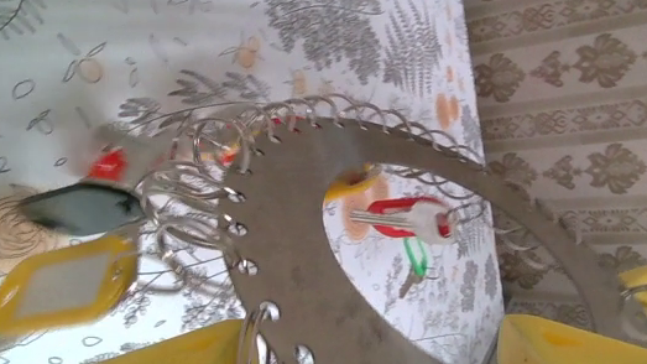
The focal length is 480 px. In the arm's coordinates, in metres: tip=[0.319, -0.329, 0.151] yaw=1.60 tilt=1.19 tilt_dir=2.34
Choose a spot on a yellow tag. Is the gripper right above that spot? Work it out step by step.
Yellow tag: pixel (62, 284)
Where the gripper would land: (64, 318)
Error right in the image ~ 0.000 m
Error up in the image ~ 0.010 m
Image right, in the arm's axes = (cos(yaw), sin(yaw)) = (cos(1.60), sin(1.60)) = (-0.029, 1.000)
Image up, in the arm's axes = (-sin(yaw), cos(yaw)) = (-1.000, -0.029)
Move = error right * image right + error up * image up = 0.000 * (-0.029, 1.000) + 0.010 * (-1.000, -0.029) = (-0.010, 0.000) m
Goal = tip + move = (0.319, -0.329) + (-0.010, 0.000) = (0.309, -0.329) m
Distance to move = sqrt((-0.010)**2 + 0.000**2) = 0.010 m
Lined up (within 0.02 m)? 0.010 < 0.02, so yes
